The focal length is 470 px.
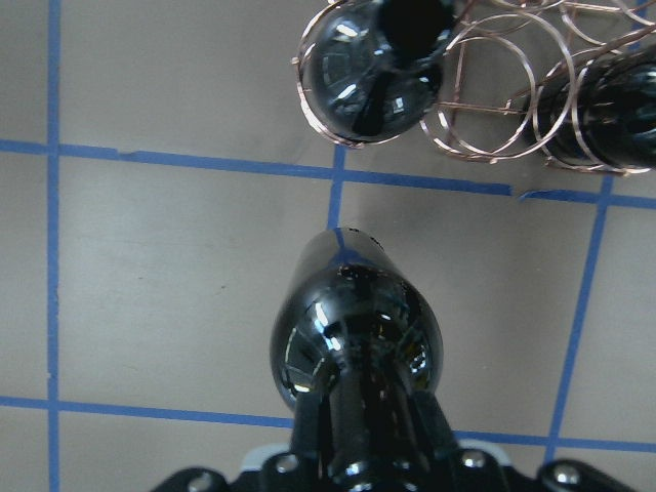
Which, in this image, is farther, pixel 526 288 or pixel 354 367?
pixel 526 288

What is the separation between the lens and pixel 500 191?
0.417 meters

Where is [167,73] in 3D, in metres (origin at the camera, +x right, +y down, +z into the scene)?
(-0.139, -0.142, 0.395)

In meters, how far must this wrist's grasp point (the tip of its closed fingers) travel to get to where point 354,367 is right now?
0.018

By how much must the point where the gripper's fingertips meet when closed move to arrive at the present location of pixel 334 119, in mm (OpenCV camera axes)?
(-11, -126, 92)

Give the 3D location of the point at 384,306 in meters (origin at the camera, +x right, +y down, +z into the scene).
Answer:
(0.020, 0.025, 0.185)

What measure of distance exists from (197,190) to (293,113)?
0.107m

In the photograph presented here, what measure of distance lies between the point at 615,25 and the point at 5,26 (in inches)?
19.86

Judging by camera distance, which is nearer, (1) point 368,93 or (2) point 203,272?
(1) point 368,93

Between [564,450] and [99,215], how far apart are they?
0.494 metres

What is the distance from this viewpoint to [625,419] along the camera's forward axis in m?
0.463

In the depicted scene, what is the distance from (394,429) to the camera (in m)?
0.127

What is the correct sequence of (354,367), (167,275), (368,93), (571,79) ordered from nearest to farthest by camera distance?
(354,367)
(368,93)
(571,79)
(167,275)

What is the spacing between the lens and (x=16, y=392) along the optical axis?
1.464 feet

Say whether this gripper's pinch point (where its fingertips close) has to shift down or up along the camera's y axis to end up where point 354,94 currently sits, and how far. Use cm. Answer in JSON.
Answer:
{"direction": "up", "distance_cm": 13.2}

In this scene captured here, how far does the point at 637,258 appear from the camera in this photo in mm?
432

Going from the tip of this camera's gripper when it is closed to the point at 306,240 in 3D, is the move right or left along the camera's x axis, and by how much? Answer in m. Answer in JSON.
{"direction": "left", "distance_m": 0.035}

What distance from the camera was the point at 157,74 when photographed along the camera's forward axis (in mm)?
395

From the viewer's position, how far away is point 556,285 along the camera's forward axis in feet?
1.430

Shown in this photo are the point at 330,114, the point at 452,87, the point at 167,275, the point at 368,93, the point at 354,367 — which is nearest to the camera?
the point at 354,367

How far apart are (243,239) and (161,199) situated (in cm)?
7.9

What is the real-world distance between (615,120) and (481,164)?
0.149m

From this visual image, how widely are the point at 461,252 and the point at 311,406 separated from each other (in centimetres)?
31.1

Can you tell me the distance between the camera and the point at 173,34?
1.278 ft

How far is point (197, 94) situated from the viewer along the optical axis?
0.399 metres

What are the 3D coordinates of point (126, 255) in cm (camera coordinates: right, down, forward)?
(-18.6, 1.1, 42.3)
